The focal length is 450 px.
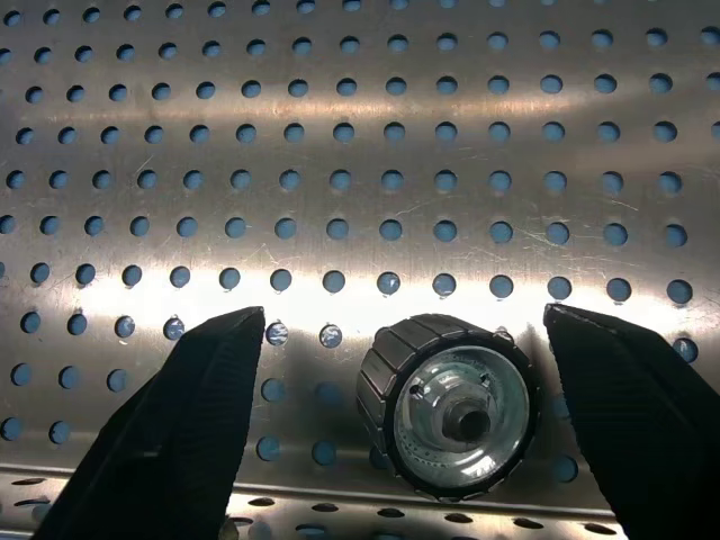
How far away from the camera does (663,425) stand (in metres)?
0.066

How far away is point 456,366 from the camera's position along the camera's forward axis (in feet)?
0.319

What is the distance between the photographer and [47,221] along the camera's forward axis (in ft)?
0.489

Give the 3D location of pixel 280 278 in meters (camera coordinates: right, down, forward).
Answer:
(-0.023, 0.003, 0.137)

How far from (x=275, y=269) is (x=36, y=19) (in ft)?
0.472

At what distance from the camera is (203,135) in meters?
0.153

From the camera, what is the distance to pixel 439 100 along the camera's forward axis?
5.84 inches

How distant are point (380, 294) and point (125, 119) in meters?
0.111

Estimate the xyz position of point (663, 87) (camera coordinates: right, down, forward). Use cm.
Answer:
(10.0, -5.9, 14.4)

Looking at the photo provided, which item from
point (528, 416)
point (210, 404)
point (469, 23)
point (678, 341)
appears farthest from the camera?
point (469, 23)

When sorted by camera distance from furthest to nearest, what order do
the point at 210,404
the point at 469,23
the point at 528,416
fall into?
1. the point at 469,23
2. the point at 528,416
3. the point at 210,404

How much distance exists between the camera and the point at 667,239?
131mm

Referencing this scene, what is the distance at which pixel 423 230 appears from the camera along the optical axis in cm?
13.7

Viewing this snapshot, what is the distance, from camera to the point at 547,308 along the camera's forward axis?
9.9cm

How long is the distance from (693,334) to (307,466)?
11.3 centimetres

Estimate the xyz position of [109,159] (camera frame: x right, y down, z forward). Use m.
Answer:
(-0.085, -0.038, 0.154)

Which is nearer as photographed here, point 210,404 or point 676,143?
point 210,404

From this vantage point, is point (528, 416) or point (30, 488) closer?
point (528, 416)

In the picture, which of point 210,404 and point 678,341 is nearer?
point 210,404

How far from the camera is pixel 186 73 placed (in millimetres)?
159

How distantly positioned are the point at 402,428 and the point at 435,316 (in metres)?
0.037

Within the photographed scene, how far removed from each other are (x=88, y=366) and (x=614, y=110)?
18.2 centimetres

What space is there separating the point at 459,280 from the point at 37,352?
0.425ft
